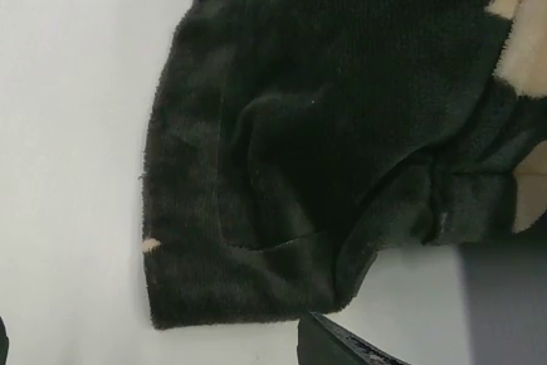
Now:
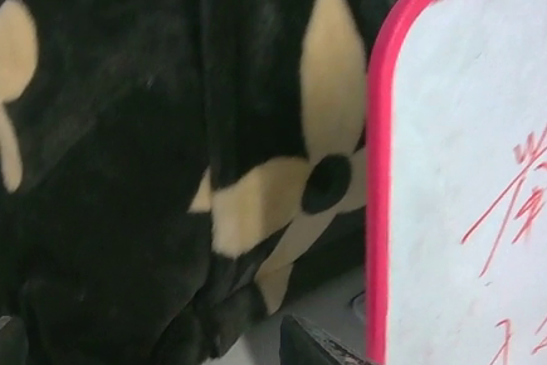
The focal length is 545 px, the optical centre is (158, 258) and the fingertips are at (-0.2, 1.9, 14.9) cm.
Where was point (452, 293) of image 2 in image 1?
out of view
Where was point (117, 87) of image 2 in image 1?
out of view
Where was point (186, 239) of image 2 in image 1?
[467, 47]
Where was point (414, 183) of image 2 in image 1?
out of view
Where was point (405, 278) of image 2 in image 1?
out of view
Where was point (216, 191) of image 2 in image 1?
out of view
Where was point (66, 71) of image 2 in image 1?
out of view
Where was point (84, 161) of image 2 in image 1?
out of view
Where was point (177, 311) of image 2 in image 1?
[414, 148]
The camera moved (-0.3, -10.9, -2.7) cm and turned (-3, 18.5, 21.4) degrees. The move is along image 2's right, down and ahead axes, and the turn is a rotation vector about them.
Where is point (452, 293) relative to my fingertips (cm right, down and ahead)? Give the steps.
Match in image 1: out of view, so can't triangulate
Estimated depth ≈ 21.2 cm
Right of the camera = (x − centre x) × depth / focal length = (452 − 158) × 21.2 / 545 = 11.4 cm
Down from the camera = (y − centre y) × depth / focal length = (293 − 258) × 21.2 / 545 = 1.4 cm
From the fingertips = (right, down, depth) − fingertips = (11.4, 1.4, 21.2) − (-0.2, 1.9, 14.9) = (11.6, -0.5, 6.3) cm
Between the fingers? no
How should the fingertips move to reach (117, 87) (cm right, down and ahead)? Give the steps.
Match in image 1: out of view, so can't triangulate
Estimated depth ≈ 24.1 cm
Right of the camera = (x − centre x) × depth / focal length = (117 − 158) × 24.1 / 545 = -1.8 cm
Down from the camera = (y − centre y) × depth / focal length = (87 − 258) × 24.1 / 545 = -7.6 cm
From the fingertips = (right, down, depth) − fingertips = (-1.8, -7.6, 24.1) − (-0.2, 1.9, 14.9) = (-1.6, -9.5, 9.2) cm
Between the fingers? no
